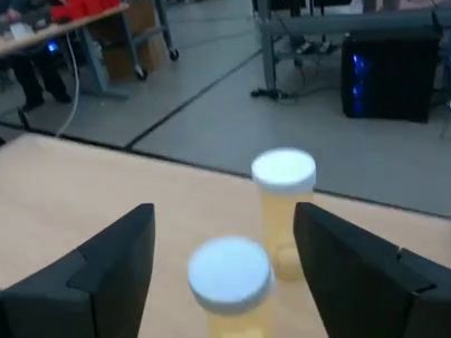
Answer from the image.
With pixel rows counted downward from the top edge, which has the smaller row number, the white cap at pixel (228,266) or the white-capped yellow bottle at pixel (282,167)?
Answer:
the white-capped yellow bottle
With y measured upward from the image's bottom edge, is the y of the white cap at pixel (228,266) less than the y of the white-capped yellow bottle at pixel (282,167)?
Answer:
yes
